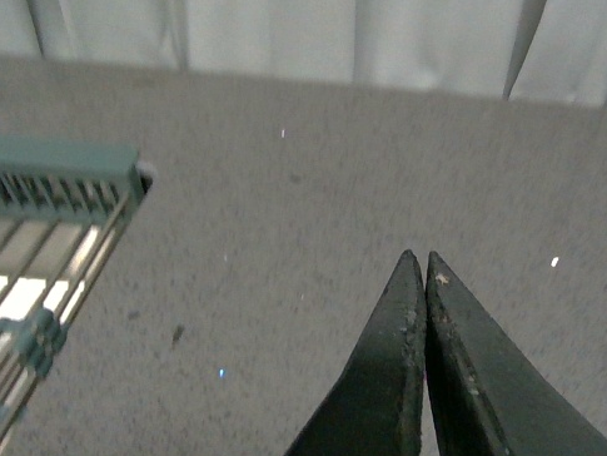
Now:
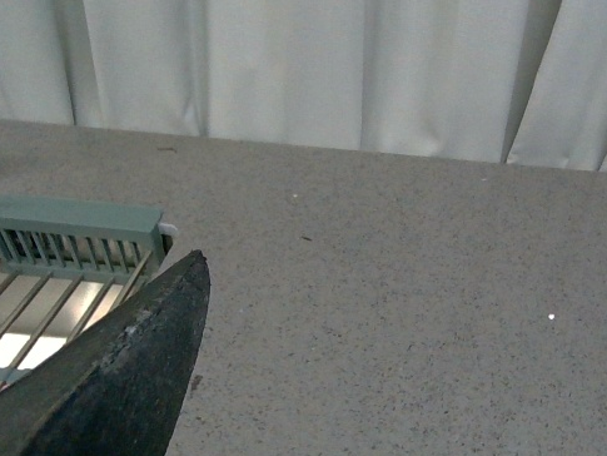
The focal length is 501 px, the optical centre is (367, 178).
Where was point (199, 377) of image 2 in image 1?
[182, 328]
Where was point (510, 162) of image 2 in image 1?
[513, 96]
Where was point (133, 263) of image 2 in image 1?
[111, 205]
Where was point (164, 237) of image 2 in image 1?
[143, 179]
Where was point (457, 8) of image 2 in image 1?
out of view
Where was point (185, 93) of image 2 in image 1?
[161, 21]
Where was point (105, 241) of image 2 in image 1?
[81, 183]
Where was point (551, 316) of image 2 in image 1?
[554, 261]
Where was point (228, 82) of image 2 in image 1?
[207, 8]
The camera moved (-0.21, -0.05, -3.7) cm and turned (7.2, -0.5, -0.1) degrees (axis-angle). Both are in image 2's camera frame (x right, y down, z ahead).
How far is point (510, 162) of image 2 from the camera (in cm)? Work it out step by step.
Same point in image 1: (513, 96)
Lens distortion: small
Corrected for the turn = (513, 96) rotated by (-7.2, 0.5, 0.1) degrees = (516, 160)
Disparity in x = 516 − 510 = 6 px, too small to triangulate
Estimated depth ≈ 66.6 cm
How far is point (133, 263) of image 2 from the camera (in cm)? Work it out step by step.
Same point in image 1: (111, 205)
Lens distortion: small
Corrected for the turn = (111, 205) rotated by (-7.2, 0.5, 0.1) degrees = (113, 268)
Disparity in x = 113 − 133 = -20 px
Pixels from centre = 113 − 367 = -254 px
Depth = (focal length × move right − pixels from centre × move ahead) ÷ disparity = (501 × (-0.21) − (-254) × (-3.7)) ÷ (-20) = (-105.21 − 939.8) ÷ (-20) = -1045.01 ÷ (-20) = 52.3 cm
